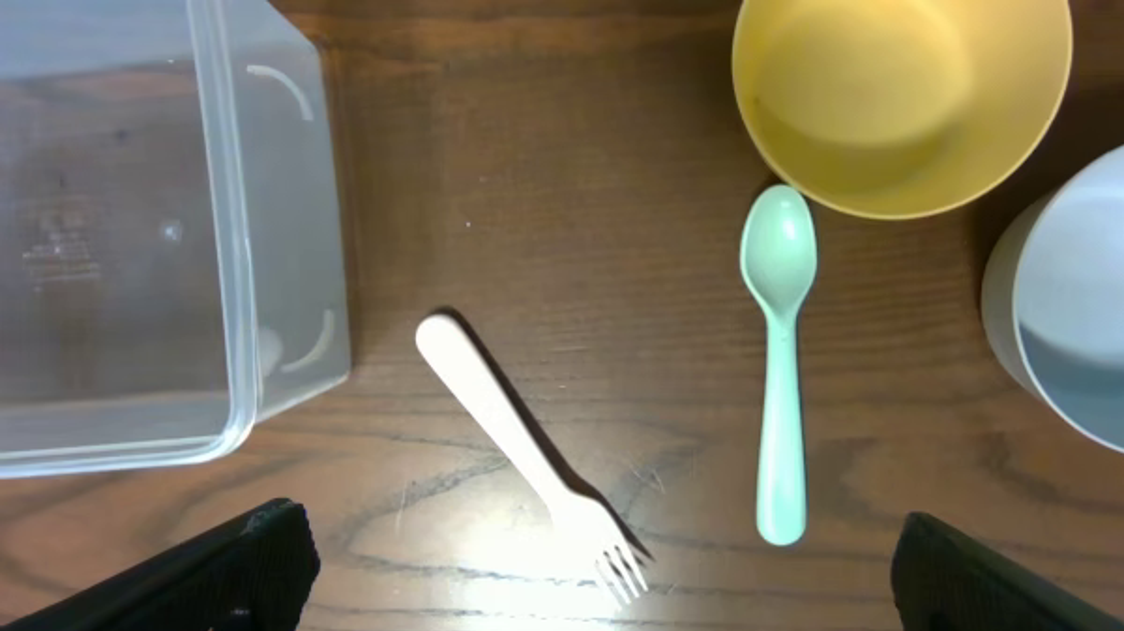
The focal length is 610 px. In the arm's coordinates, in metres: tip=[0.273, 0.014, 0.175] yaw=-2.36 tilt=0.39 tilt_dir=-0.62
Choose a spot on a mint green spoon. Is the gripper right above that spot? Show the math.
Mint green spoon: at (780, 233)
Going straight down, the gripper lands at: (624, 393)
Gap right in the picture ≈ 0.068 m
Gap up in the picture ≈ 0.072 m
Picture right, in the arm's axes = (cos(yaw), sin(yaw)) = (cos(-2.36), sin(-2.36)) = (-0.710, -0.704)
Picture up, in the arm's axes = (-sin(yaw), cos(yaw)) = (0.704, -0.710)
Move = gap right * picture right + gap up * picture up = 0.068 * (-0.710, -0.704) + 0.072 * (0.704, -0.710) = (0.002, -0.099) m
Target = tip + move = (0.273, 0.014) + (0.002, -0.099) = (0.275, -0.085) m
Length of the move = sqrt(0.002^2 + (-0.099)^2) = 0.099 m
Lined up (within 0.02 m)? 0.099 >= 0.02, so no
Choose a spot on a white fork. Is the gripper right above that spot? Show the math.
White fork: at (589, 530)
Going straight down, the gripper lands at: (624, 393)
Gap right in the picture ≈ -0.017 m
Gap up in the picture ≈ -0.065 m
Picture right, in the arm's axes = (cos(yaw), sin(yaw)) = (cos(-2.36), sin(-2.36)) = (-0.710, -0.704)
Picture up, in the arm's axes = (-sin(yaw), cos(yaw)) = (0.704, -0.710)
Move = gap right * picture right + gap up * picture up = -0.017 * (-0.710, -0.704) + (-0.065) * (0.704, -0.710) = (-0.034, 0.058) m
Target = tip + move = (0.273, 0.014) + (-0.034, 0.058) = (0.239, 0.072) m
Length of the move = sqrt((-0.034)^2 + 0.058^2) = 0.067 m
Lined up (within 0.02 m)? 0.067 >= 0.02, so no
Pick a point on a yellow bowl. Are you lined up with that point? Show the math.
Yellow bowl: at (902, 92)
Going straight down, the gripper lands at: (624, 393)
Gap right in the picture ≈ 0.120 m
Gap up in the picture ≈ 0.134 m
Picture right, in the arm's axes = (cos(yaw), sin(yaw)) = (cos(-2.36), sin(-2.36)) = (-0.710, -0.704)
Picture up, in the arm's axes = (-sin(yaw), cos(yaw)) = (0.704, -0.710)
Move = gap right * picture right + gap up * picture up = 0.120 * (-0.710, -0.704) + 0.134 * (0.704, -0.710) = (0.009, -0.180) m
Target = tip + move = (0.273, 0.014) + (0.009, -0.180) = (0.282, -0.166) m
Length of the move = sqrt(0.009^2 + (-0.180)^2) = 0.180 m
Lined up (within 0.02 m)? 0.180 >= 0.02, so no
